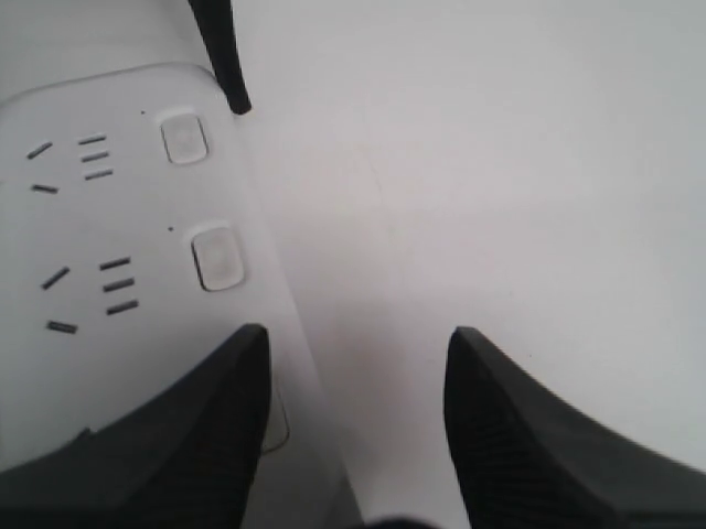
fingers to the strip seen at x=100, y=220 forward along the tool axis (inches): 1.5
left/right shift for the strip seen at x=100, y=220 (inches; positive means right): -2.7
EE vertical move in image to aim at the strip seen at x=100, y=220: up
